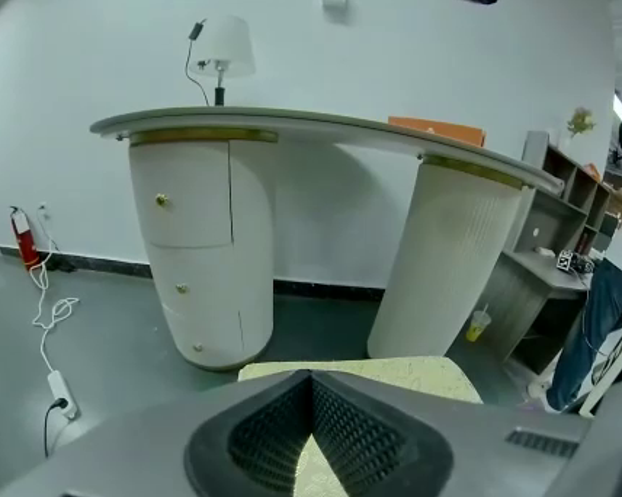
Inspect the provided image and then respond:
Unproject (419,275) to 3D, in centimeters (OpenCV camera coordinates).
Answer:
(29.3, 7.0, 55.7)

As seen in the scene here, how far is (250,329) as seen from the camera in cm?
66.0

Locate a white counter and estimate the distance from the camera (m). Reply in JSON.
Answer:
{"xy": [327, 132], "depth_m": 0.377}

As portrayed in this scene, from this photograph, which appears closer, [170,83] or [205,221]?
[205,221]

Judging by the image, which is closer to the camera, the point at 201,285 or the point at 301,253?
the point at 201,285

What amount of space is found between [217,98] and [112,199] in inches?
31.23

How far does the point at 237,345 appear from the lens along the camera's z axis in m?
0.643

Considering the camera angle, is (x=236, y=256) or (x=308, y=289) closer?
(x=236, y=256)

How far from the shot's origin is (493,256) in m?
0.476

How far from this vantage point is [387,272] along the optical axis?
108.4 cm

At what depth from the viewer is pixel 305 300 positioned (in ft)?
3.596

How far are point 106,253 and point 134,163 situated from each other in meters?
1.054

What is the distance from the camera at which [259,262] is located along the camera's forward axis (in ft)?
1.976

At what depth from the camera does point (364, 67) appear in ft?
2.333

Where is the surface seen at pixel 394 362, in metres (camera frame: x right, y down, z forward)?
(0.125, 0.169, 0.292)

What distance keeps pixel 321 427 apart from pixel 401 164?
97.7 cm

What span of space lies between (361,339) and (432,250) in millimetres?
547

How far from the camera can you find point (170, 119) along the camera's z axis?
11.86 inches
